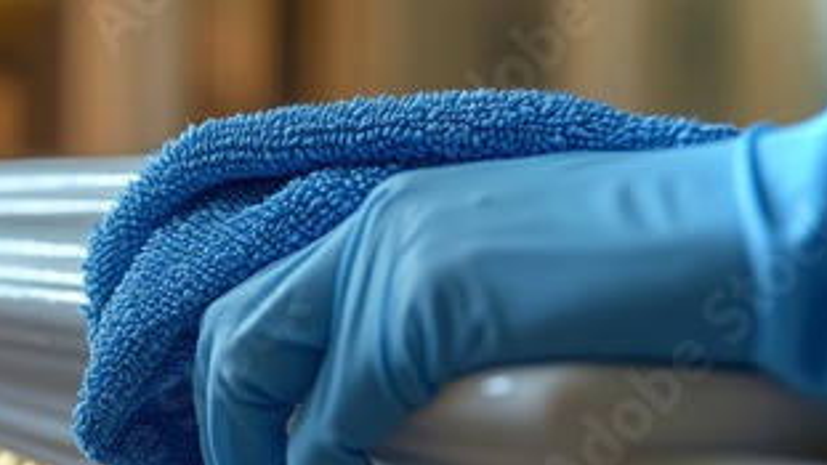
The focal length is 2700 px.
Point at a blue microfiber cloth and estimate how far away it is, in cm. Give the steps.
Pixel: (272, 219)
Opposite edges: (75, 410), (729, 128)
Size in the image = sqrt((729 - 75)^2 + (410 - 128)^2) = 712 px
Actual size ≈ 19.0 cm
Depth = focal length * actual size / size in the image = 2700 * 19.0 / 712 = 72.1 cm
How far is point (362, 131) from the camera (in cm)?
69.8
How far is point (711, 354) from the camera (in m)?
0.60
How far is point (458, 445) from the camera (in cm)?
63.9
